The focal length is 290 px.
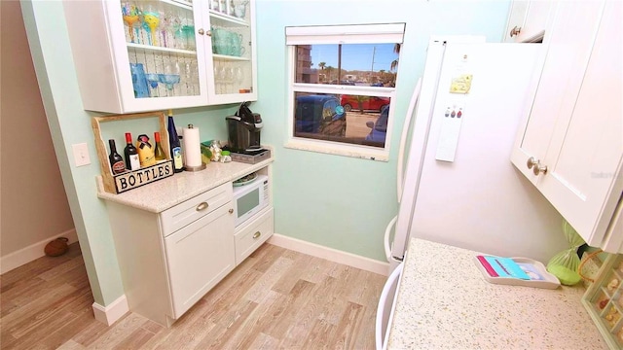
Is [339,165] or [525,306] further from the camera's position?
[339,165]

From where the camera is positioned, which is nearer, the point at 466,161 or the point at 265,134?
the point at 466,161

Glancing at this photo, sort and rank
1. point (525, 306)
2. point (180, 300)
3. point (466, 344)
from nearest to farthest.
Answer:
point (466, 344)
point (525, 306)
point (180, 300)

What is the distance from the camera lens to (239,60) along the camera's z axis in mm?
2242

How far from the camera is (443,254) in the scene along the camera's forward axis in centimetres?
120

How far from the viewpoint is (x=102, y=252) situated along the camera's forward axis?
67.8 inches

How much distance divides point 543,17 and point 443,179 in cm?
68

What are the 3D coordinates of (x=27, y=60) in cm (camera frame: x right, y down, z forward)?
(-210, -85, 211)

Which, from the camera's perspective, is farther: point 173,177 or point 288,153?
point 288,153

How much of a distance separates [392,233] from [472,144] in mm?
1204

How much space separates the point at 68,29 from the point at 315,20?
1.44 meters

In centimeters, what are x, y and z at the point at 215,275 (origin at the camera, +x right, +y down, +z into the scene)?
(-67, 70, 199)

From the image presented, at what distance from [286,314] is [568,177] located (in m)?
1.75

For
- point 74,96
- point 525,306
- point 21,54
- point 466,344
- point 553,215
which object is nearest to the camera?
point 466,344

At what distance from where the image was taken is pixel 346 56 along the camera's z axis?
2131 mm

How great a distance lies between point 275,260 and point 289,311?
0.61 m

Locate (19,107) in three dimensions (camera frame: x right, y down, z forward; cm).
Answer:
(-217, -50, 212)

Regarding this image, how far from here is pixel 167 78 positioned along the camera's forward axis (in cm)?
174

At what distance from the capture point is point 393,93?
80.0 inches

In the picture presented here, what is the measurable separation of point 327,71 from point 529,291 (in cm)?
183

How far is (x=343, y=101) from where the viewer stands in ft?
7.30

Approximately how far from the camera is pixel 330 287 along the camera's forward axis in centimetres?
222

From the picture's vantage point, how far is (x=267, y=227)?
8.49ft
